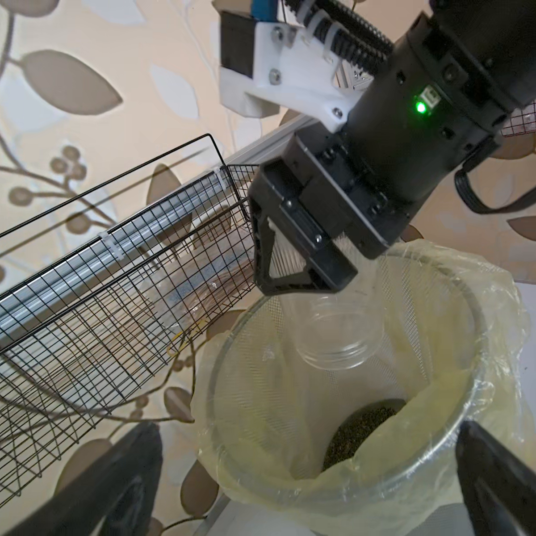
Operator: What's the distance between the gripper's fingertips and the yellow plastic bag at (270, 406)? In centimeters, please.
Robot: 29.2 cm.
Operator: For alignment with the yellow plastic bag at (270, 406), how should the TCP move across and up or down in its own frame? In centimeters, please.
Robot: Left by 4.7 cm and down by 21.7 cm.
